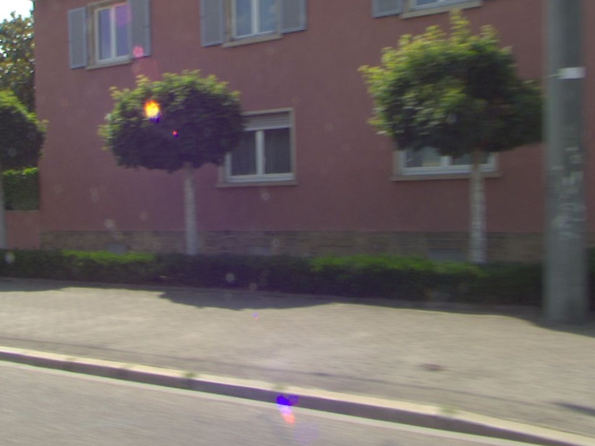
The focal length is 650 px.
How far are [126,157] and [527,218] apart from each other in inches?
274

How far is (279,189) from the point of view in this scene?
44.0 feet

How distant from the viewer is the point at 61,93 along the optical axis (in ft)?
51.4

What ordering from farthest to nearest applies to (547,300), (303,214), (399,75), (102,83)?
1. (102,83)
2. (303,214)
3. (399,75)
4. (547,300)

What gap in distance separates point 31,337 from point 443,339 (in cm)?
459

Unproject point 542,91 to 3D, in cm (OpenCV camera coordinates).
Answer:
(340, -179, 968)

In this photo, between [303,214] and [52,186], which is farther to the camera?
[52,186]

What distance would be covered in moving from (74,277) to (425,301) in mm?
6191

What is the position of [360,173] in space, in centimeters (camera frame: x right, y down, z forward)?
(118, -92, 1276)

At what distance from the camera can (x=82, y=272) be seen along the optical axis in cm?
1116

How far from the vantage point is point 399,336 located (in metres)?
7.23

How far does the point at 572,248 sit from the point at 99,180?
10.9m

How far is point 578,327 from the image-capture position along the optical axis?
7.86m

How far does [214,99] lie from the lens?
10874 mm

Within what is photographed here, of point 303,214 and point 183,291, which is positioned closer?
point 183,291

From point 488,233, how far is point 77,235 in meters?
9.54

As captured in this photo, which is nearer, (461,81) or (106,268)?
(461,81)

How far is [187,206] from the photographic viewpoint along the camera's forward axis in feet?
38.0

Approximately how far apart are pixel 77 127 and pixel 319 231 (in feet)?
22.3

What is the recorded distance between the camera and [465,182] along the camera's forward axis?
12013 millimetres

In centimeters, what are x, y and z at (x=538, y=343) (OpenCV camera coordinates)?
(244, 119, 708)

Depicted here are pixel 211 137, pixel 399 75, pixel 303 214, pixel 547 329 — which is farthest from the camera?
pixel 303 214

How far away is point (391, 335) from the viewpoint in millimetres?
7238
